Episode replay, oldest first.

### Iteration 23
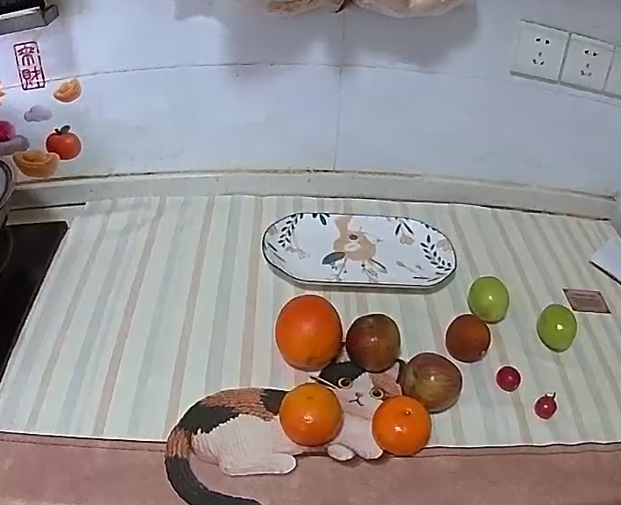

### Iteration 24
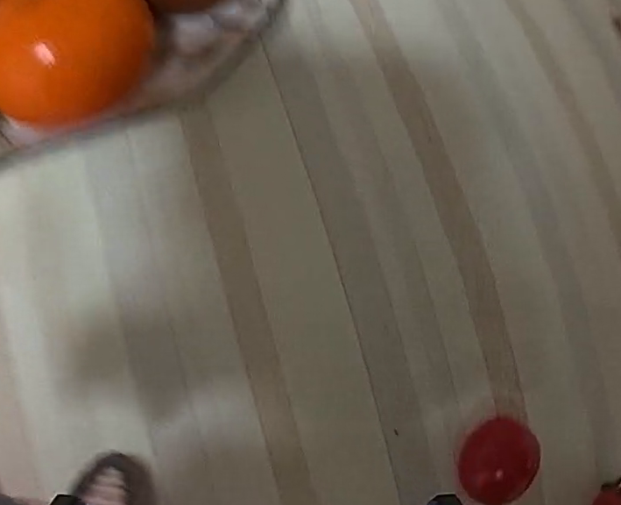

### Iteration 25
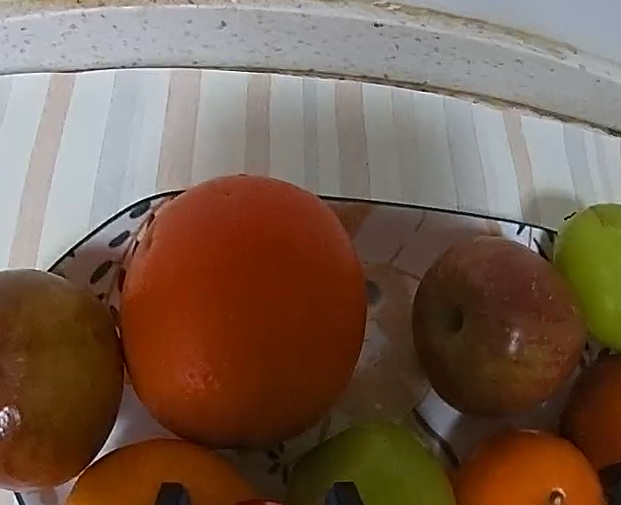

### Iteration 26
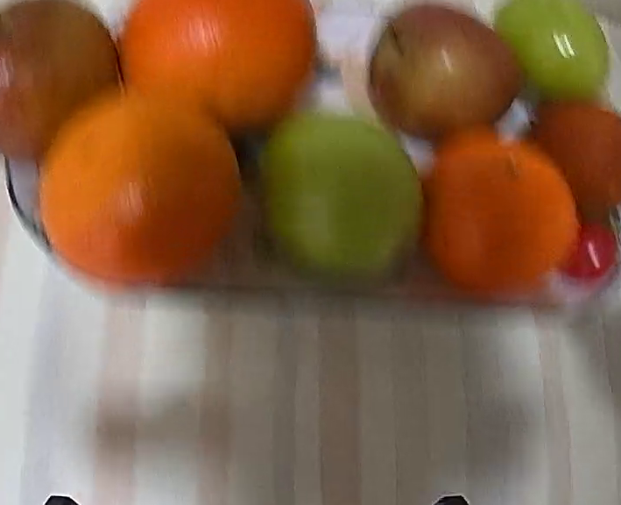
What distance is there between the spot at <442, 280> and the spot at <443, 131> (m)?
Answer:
0.063 m or so.
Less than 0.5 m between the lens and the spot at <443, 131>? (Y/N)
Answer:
Y.
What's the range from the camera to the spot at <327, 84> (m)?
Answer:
Roughly 0.261 m.
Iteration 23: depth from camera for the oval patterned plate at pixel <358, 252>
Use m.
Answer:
0.790 m from the camera.
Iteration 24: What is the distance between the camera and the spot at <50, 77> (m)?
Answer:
Depth: 0.146 m.
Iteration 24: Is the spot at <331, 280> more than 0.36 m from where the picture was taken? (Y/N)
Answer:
N.
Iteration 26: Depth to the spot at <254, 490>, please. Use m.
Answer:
Maybe 0.182 m.
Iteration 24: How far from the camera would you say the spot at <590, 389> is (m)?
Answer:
0.192 m from the camera.
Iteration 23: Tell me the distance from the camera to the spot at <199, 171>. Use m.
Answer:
I'd say 0.879 m.
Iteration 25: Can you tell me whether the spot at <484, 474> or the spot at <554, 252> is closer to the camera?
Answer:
The spot at <484, 474>, I think.
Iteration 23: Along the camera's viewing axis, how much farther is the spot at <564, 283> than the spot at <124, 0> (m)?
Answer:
Around 0.103 m, I think.
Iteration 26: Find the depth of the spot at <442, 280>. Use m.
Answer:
Close to 0.209 m.
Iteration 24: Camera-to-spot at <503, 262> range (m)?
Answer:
I'd say 0.200 m.
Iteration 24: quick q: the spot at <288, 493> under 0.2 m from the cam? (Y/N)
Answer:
Y.
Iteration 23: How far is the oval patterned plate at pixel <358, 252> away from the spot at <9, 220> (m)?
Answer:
Just about 0.600 m.
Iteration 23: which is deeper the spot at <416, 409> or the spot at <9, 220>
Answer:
The spot at <9, 220> is further.
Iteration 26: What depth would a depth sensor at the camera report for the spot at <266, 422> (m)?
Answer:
It's 0.194 m away.
